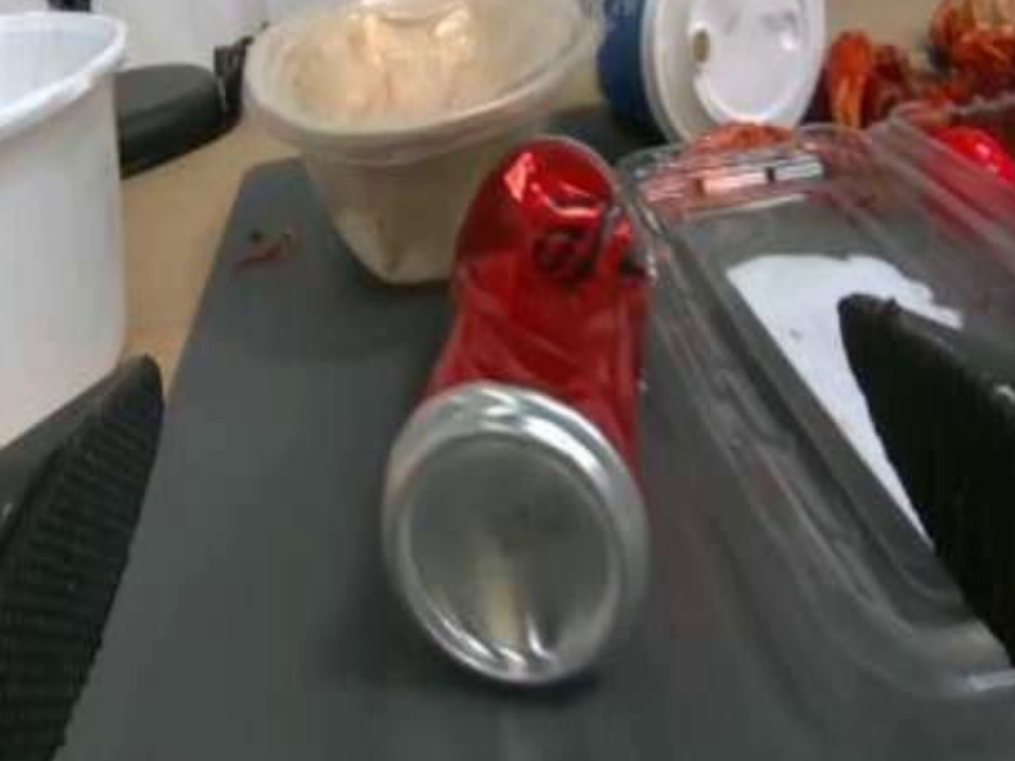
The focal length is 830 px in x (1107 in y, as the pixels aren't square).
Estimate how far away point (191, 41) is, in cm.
69.5
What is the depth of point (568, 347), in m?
0.185
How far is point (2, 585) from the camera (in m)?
0.080
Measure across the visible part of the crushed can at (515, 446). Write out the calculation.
Actual size ≈ 13.3 cm
Opposite edges: (514, 684), (517, 150)
Size in pixels = √((517 − 514)² + (684 − 150)²) = 534 px
